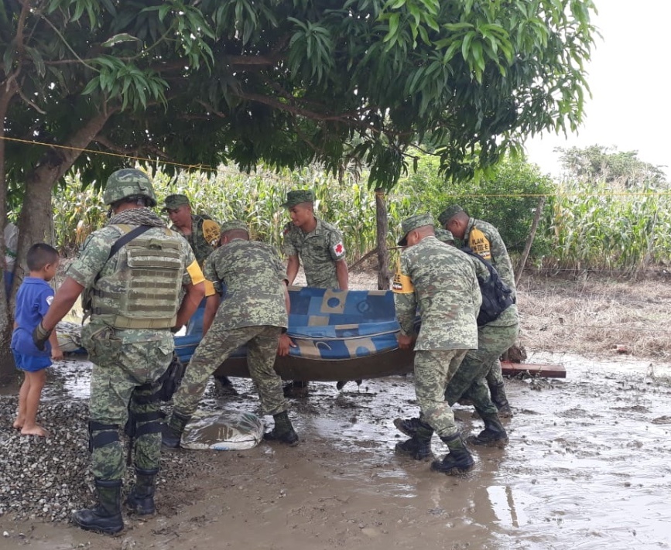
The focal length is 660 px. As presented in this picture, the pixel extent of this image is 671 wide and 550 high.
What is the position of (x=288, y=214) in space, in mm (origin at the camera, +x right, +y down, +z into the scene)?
(-867, -1108, 12148)

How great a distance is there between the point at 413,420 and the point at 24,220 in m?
3.59

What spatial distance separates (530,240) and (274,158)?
3.02m

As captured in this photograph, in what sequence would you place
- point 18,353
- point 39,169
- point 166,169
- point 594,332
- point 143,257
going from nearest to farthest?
1. point 143,257
2. point 18,353
3. point 39,169
4. point 166,169
5. point 594,332

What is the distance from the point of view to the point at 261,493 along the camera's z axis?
3879 mm

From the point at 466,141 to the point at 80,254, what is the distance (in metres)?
3.51

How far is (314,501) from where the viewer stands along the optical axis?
149 inches

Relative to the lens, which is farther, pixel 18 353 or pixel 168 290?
pixel 18 353

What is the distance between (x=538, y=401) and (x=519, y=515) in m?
2.52

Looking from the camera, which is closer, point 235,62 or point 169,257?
point 169,257

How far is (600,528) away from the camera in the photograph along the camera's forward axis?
348 centimetres

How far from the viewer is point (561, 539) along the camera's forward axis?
336 cm

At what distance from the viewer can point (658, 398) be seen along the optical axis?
6117mm

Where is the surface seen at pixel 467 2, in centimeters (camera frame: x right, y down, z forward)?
(75, -156, 378)

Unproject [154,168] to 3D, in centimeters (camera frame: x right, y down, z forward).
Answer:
(-187, -110, 682)

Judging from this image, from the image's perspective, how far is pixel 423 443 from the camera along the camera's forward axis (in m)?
4.52

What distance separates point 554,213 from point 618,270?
64.2 inches

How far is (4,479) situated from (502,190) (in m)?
8.67

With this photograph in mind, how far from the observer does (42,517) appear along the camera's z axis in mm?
3357

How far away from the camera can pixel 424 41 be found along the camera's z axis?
4.02 metres

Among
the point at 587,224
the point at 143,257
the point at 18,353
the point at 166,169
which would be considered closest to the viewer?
the point at 143,257

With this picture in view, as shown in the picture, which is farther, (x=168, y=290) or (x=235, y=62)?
(x=235, y=62)

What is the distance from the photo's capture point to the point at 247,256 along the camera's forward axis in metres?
4.47
